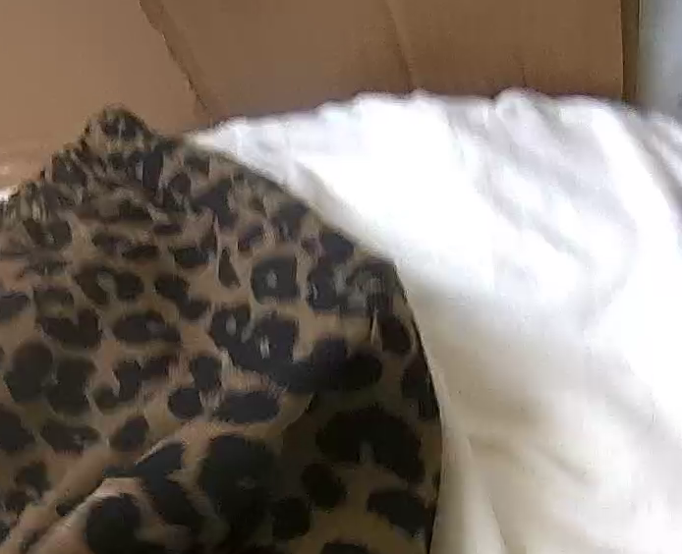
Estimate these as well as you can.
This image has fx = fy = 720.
- distance from the spot at x=635, y=551 to the spot at x=666, y=394?
(a) 0.052 m
(b) 0.386 m
(c) 0.102 m
(d) 0.198 m
- a
- distance from the spot at x=173, y=359 to the spot at x=472, y=136?
(a) 0.152 m
(b) 0.102 m
(c) 0.228 m
(d) 0.068 m
- a
- distance from the spot at x=672, y=427 to the spot at x=659, y=503?
(a) 0.078 m
(b) 0.044 m
(c) 0.025 m
- c
- Estimate the distance from the camera to the spot at x=583, y=97.
(a) 0.625 m
(b) 0.338 m
- b
- Which of the spot at x=173, y=359 and the spot at x=472, y=136 is at the greater distance from the camera?
(a) the spot at x=173, y=359
(b) the spot at x=472, y=136
- b
- Is the spot at x=666, y=394 less than 0.5 m out from the lens?
(a) No
(b) Yes
- b
